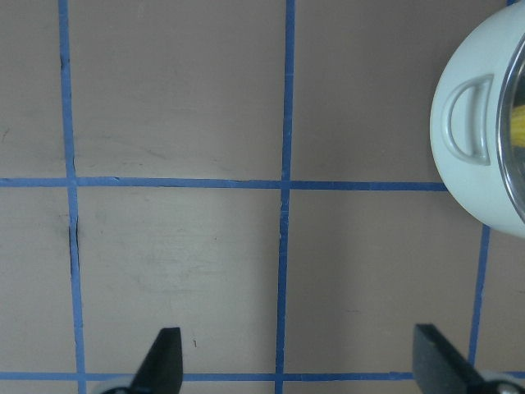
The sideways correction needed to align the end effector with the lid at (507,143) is 183 millimetres right.
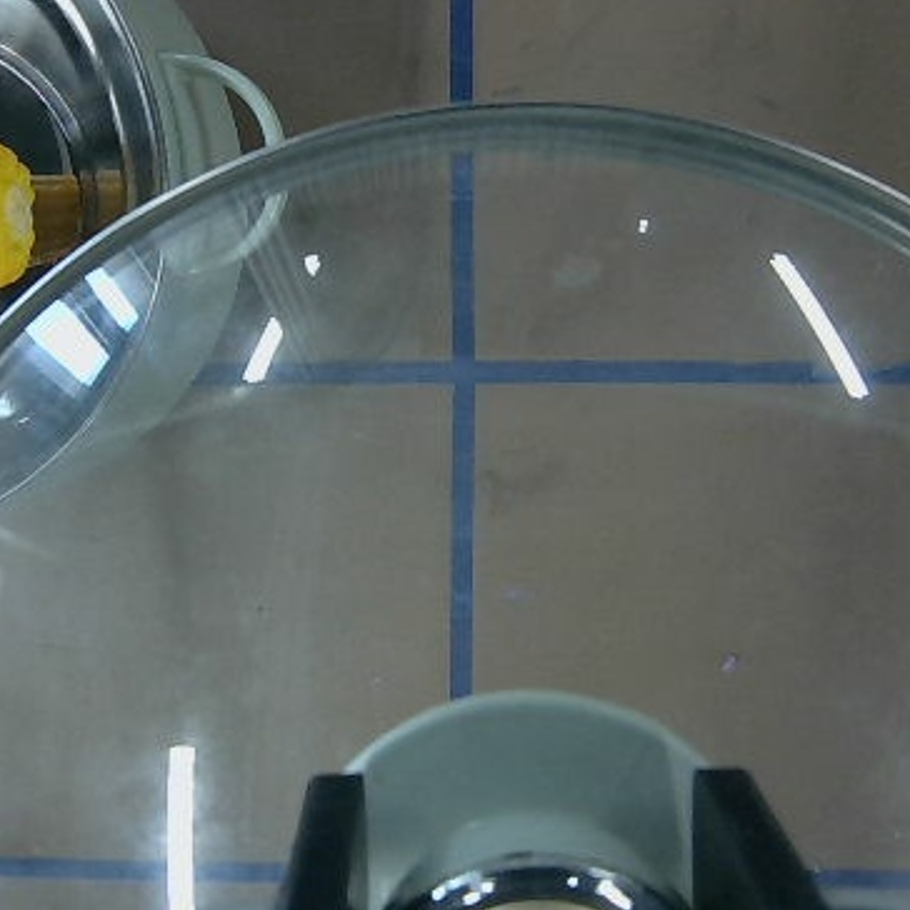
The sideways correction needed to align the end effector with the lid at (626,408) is 68 millimetres right.
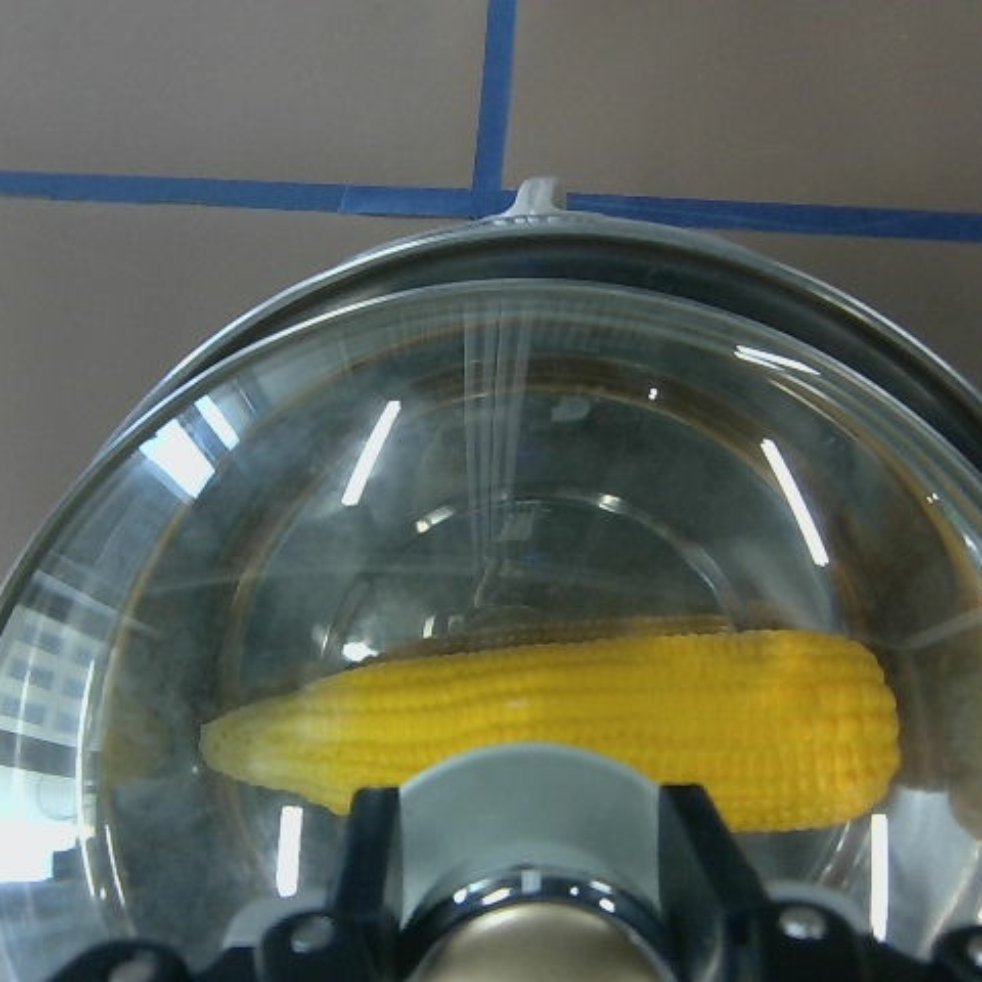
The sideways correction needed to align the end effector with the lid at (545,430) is 12 millimetres right.
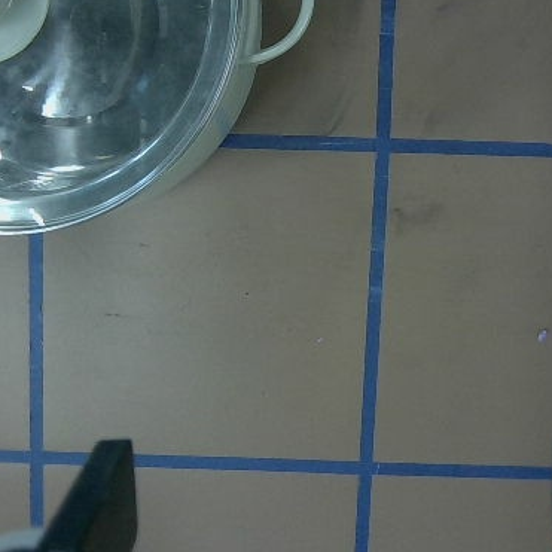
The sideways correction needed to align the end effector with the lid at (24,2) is 128 millimetres left.
